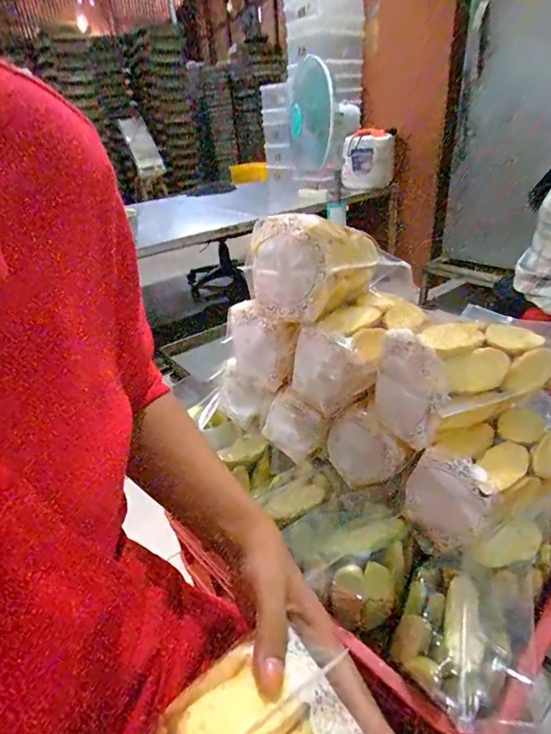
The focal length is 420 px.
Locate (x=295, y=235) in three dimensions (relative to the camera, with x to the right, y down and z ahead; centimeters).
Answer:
(2.2, -14.2, 44.9)

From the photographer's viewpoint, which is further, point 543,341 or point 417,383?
point 543,341

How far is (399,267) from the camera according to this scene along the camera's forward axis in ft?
1.957

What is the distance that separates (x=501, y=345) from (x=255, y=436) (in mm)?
368

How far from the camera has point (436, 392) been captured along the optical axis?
400mm

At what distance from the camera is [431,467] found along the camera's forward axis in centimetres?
43.3

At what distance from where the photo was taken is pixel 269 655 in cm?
24.7

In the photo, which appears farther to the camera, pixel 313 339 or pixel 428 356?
pixel 313 339

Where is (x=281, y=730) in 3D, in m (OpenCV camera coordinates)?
(0.003, 0.195, 0.225)

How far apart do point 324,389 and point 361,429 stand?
0.216 feet

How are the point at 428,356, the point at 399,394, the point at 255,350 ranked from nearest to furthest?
the point at 428,356 < the point at 399,394 < the point at 255,350

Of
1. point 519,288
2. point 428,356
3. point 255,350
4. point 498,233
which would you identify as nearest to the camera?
point 428,356

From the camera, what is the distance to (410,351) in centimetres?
41.1

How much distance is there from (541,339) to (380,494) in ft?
0.832

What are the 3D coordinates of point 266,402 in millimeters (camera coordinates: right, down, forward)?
(-12, 51, 602)

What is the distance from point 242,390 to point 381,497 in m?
0.253

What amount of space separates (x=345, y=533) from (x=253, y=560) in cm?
23.3

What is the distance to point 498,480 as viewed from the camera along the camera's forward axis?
407 mm

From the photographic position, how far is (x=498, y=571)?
0.454 m

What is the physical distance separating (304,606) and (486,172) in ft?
2.456

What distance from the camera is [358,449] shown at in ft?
1.681

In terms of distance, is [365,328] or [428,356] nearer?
[428,356]

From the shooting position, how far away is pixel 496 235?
97.1 cm
